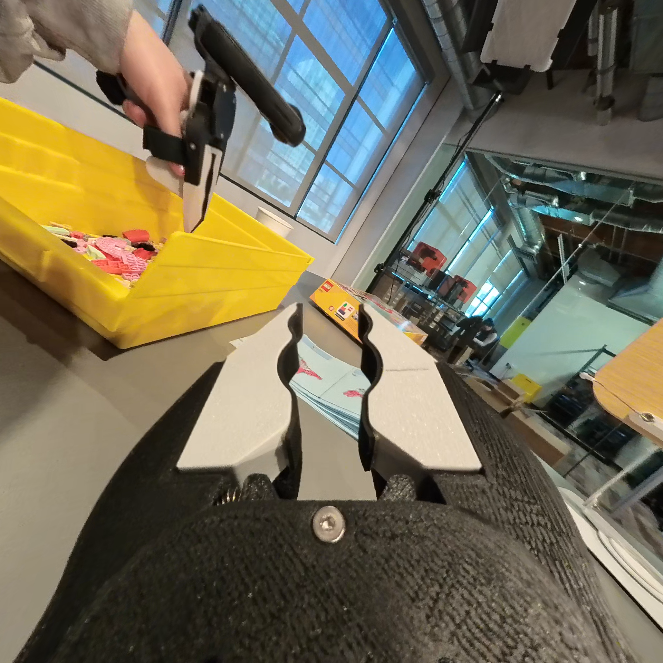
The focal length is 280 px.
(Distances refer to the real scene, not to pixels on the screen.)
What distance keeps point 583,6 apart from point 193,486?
1178mm

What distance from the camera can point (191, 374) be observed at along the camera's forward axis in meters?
0.224

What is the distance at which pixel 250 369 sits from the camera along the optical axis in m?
0.092

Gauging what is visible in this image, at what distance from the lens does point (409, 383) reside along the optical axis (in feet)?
0.281

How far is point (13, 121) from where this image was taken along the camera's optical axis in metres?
0.227

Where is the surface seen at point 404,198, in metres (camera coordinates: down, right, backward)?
(-1.605, 0.883, -3.362)

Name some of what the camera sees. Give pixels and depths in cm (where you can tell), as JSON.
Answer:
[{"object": "orange lego box", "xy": [340, 305], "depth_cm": 56.0}, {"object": "open instruction booklet", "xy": [323, 380], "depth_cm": 32.7}, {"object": "grey table", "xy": [71, 394], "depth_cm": 15.9}, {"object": "white paper cup", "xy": [274, 222]}, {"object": "bin", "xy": [201, 272], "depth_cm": 21.4}]

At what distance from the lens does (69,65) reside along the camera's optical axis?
1786mm

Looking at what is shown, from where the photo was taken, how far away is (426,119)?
3.310 metres

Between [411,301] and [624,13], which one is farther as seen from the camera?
[411,301]

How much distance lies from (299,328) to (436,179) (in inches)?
160.72

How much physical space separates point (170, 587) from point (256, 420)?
1.40 inches

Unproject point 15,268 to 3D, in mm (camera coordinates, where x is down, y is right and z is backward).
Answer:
(-46, -230, -203)

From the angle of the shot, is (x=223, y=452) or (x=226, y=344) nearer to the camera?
(x=223, y=452)

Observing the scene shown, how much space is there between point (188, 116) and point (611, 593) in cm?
62.9

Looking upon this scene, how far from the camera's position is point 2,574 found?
9.5 cm

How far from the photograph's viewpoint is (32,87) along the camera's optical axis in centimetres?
171.0
